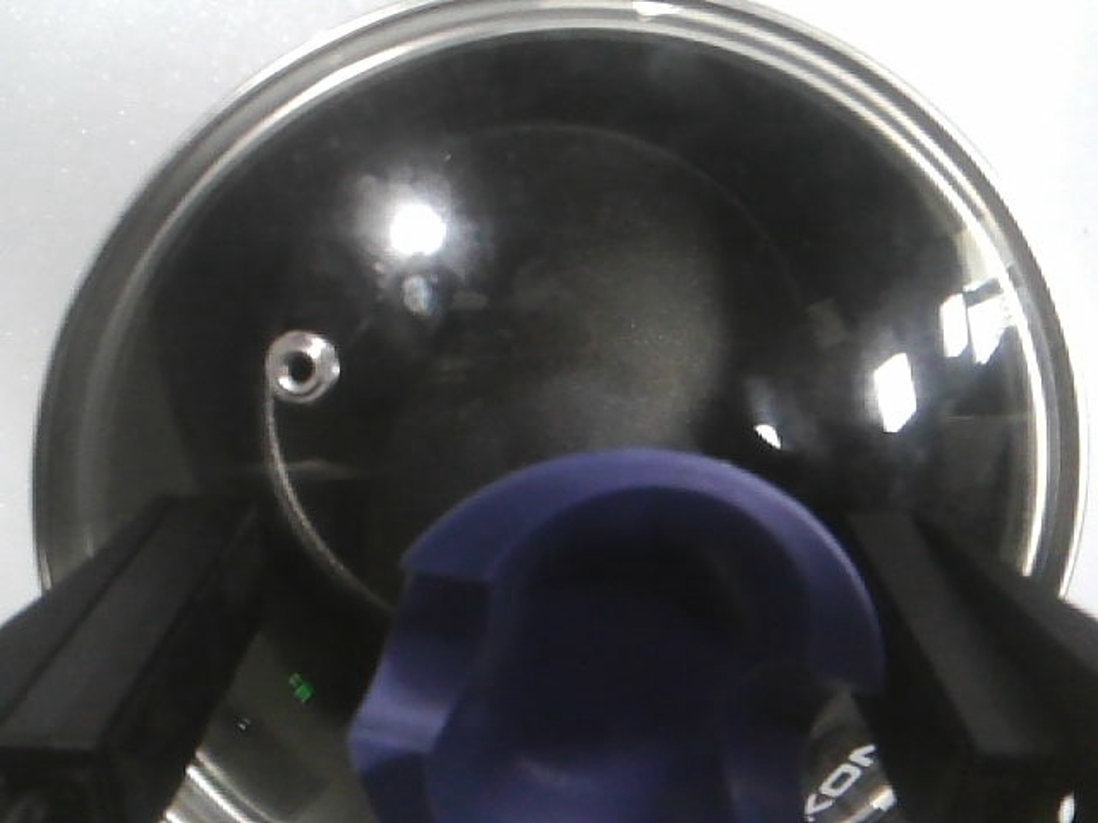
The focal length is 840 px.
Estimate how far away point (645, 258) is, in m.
0.209
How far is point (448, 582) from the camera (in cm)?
8.6
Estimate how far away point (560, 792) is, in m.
0.096
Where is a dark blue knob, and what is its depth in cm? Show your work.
Position in the image: (627, 626)
Endpoints: (392, 636), (879, 636)
Size in the image = 879 - 392 = 487 px
Physical size ≈ 5.1 cm
Distance from the camera = focal length * physical size / size in the image = 840 * 5.1 / 487 = 8.8 cm
